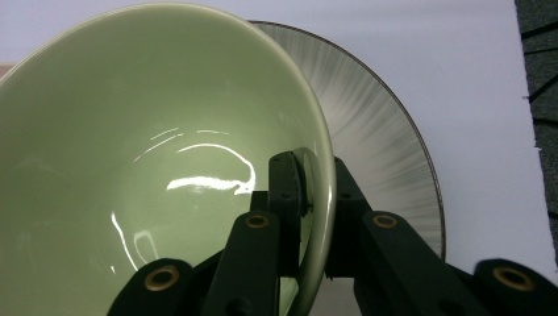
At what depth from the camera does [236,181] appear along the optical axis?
114 mm

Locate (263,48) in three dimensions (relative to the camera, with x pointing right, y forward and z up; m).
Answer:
(-0.004, 0.072, 0.028)

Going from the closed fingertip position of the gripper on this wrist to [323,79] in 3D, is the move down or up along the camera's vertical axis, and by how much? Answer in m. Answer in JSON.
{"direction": "up", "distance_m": 0.042}

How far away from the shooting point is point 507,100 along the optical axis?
0.424 feet

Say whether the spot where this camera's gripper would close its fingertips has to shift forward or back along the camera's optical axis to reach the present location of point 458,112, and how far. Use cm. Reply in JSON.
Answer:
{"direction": "forward", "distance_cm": 2.0}

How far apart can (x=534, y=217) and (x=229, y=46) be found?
0.441 ft

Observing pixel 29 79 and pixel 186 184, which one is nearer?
pixel 29 79

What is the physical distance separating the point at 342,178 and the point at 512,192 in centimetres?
8.7

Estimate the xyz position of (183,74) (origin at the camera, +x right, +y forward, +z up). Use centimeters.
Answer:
(-3.2, 9.7, 2.8)

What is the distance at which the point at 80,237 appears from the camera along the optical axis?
0.103 metres

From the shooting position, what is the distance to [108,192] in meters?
0.115

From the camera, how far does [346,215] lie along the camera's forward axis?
72mm

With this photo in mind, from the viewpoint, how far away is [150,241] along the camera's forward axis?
11.5cm

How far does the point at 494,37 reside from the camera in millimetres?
139

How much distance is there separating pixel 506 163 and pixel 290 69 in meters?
0.113

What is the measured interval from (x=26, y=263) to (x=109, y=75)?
0.212ft

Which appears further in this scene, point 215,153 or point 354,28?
point 354,28

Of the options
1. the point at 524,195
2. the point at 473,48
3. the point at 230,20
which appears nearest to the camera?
the point at 230,20

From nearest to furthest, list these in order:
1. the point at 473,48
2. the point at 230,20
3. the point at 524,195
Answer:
the point at 230,20 < the point at 524,195 < the point at 473,48

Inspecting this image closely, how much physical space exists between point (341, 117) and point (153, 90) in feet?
0.258

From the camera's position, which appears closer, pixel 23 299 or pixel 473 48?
pixel 23 299

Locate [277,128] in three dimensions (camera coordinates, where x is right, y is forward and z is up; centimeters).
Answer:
(-0.1, 9.6, 1.0)

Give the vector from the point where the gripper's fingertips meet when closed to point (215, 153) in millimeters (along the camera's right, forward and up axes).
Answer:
(-35, 7, 8)

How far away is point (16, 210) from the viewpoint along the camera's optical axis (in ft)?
0.291

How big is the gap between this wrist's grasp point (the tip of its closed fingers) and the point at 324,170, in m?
0.055

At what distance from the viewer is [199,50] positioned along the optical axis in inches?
3.49
